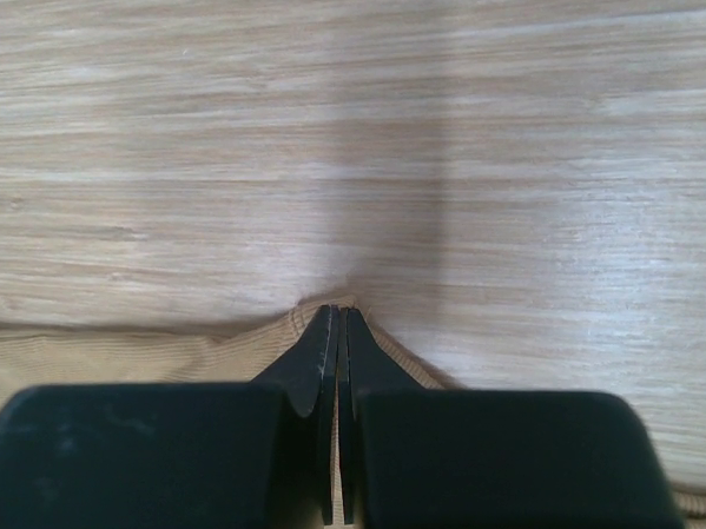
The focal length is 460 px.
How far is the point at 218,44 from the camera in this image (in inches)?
5.42

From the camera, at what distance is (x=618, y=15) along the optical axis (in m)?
0.112

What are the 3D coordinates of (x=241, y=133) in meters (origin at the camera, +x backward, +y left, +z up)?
(-0.146, 0.036, 0.042)

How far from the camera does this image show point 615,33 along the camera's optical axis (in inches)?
4.44

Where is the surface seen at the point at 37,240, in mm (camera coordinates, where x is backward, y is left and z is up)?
(-183, 128, 9)

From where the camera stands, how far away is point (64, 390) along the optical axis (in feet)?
0.114

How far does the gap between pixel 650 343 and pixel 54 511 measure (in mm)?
152

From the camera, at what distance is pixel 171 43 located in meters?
0.141

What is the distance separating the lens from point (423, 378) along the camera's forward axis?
6.23 inches

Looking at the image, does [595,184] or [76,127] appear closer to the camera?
[595,184]

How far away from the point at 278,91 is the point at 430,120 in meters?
0.047

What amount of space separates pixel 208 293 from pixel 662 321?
14.8 centimetres

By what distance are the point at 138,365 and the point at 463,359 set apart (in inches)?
5.15

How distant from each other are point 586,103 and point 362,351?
87 millimetres

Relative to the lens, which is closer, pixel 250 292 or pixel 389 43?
pixel 389 43

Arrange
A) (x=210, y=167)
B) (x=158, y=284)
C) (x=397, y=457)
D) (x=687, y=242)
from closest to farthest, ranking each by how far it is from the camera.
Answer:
(x=397, y=457) → (x=687, y=242) → (x=210, y=167) → (x=158, y=284)

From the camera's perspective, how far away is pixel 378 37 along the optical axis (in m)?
0.126

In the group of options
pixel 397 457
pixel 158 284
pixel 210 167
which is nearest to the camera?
pixel 397 457

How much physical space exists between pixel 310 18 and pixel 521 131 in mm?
67

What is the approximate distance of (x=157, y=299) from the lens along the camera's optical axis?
0.582 ft

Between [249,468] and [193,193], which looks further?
[193,193]

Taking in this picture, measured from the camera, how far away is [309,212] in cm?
14.9

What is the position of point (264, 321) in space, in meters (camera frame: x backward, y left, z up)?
(-0.168, 0.032, -0.021)
